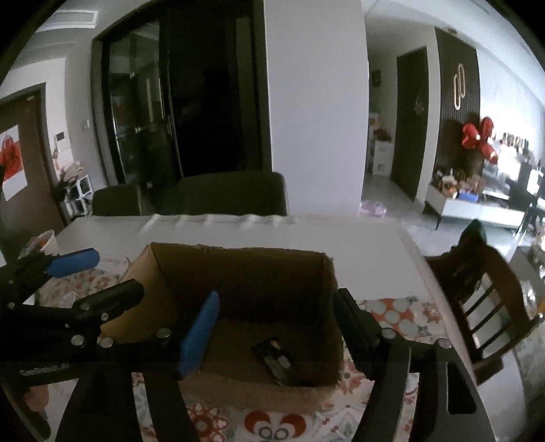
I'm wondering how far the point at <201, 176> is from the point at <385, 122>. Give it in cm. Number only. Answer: 350.5
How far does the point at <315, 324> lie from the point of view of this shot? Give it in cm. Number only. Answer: 28.8
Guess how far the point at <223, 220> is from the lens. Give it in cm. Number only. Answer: 59.8
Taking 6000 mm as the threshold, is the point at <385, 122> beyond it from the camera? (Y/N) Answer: N
